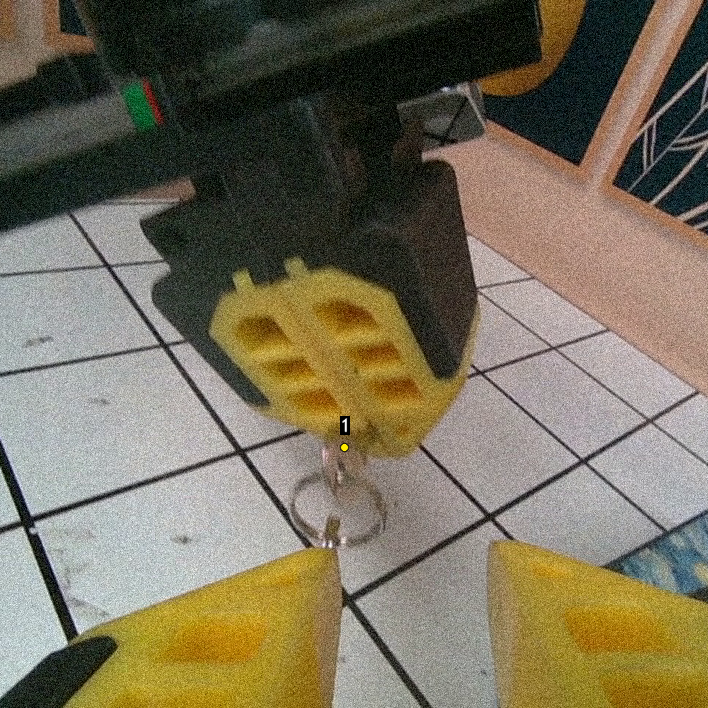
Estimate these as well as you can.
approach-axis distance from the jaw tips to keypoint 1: 4.4 centimeters
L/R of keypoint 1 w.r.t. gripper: left
